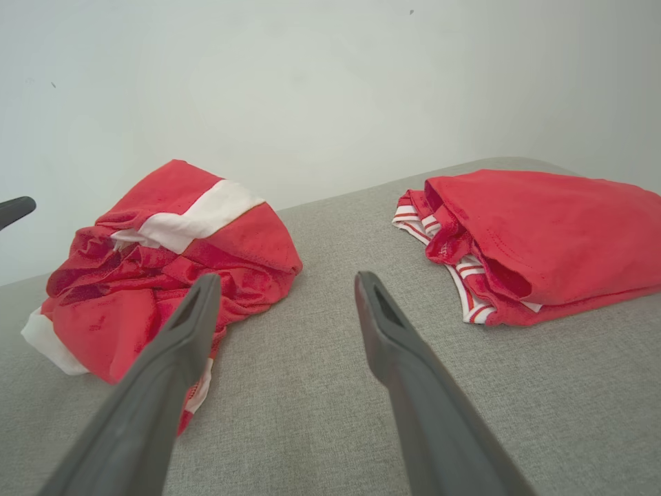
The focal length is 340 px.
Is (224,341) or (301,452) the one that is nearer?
(301,452)

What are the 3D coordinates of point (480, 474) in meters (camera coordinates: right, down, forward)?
(0.024, 0.036, 0.053)

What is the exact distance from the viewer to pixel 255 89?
0.544m

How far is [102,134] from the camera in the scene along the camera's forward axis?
532mm

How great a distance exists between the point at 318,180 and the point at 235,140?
0.161 meters

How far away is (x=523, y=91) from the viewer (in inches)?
24.02

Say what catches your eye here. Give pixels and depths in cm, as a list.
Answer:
- garment [169,275]: 25.2 cm

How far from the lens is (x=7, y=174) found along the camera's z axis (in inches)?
20.87

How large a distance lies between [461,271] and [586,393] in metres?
0.107

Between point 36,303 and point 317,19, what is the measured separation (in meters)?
0.543

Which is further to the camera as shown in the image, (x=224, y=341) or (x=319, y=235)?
(x=319, y=235)

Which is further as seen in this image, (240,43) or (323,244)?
(240,43)

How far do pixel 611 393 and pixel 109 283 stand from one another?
1.092 feet

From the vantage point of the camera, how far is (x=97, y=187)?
22.28 inches

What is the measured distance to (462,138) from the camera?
0.633m

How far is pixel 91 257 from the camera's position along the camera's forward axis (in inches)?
9.67

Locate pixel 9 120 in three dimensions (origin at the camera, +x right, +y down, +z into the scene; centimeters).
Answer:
(-52.0, -21.1, 49.8)

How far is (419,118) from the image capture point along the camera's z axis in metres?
0.605
